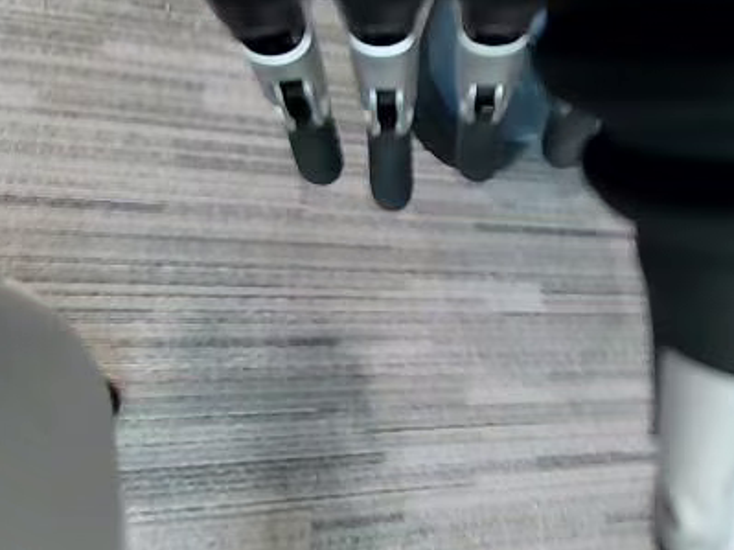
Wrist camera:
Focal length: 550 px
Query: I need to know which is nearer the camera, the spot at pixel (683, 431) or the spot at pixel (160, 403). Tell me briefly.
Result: Looks like the spot at pixel (683, 431).
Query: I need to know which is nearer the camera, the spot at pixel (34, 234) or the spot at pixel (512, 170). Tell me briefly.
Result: Looks like the spot at pixel (34, 234).
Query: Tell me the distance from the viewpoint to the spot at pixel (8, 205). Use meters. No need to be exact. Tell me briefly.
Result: I'd estimate 0.53 meters.
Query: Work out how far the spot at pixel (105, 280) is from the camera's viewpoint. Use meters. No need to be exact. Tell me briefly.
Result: Roughly 0.54 meters from the viewpoint.
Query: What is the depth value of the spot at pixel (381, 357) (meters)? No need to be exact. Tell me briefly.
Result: 0.58 meters from the camera.
